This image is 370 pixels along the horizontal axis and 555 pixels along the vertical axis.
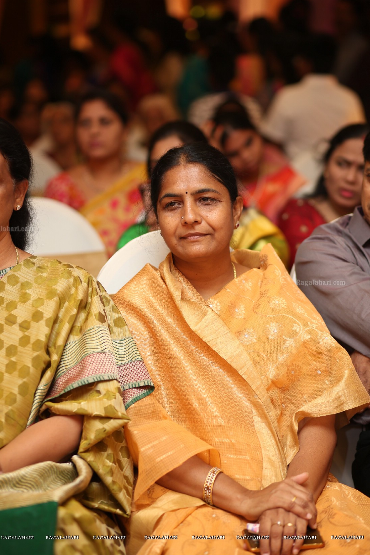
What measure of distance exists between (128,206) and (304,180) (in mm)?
1221

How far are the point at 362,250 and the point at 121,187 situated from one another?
2.07m

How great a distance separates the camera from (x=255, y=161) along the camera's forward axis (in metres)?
4.02

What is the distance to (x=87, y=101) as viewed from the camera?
415cm

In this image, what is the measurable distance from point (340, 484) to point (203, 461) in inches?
17.2

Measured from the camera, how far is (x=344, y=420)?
1999 mm

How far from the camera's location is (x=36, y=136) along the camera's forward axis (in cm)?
666

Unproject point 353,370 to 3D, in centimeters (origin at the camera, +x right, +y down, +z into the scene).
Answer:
(53, 29, 191)

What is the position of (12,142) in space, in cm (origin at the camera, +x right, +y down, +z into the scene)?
(-54, -43, 192)

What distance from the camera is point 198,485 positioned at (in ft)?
5.67

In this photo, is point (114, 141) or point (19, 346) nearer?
point (19, 346)

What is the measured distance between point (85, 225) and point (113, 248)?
2.16 feet

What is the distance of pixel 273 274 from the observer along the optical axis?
2125 millimetres

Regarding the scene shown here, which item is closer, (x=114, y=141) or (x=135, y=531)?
(x=135, y=531)

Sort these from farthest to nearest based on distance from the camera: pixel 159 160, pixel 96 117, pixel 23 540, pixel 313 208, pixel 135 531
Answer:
pixel 96 117
pixel 313 208
pixel 159 160
pixel 135 531
pixel 23 540

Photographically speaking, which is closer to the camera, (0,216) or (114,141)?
(0,216)

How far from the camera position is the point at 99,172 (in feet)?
13.8

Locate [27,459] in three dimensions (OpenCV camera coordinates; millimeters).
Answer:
(-419, 486, 1626)

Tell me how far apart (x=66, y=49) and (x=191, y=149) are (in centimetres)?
718

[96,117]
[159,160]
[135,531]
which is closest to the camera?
[135,531]

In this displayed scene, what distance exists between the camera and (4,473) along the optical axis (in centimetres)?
156

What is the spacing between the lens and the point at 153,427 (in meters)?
1.79

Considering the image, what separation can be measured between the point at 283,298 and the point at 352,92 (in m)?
3.76
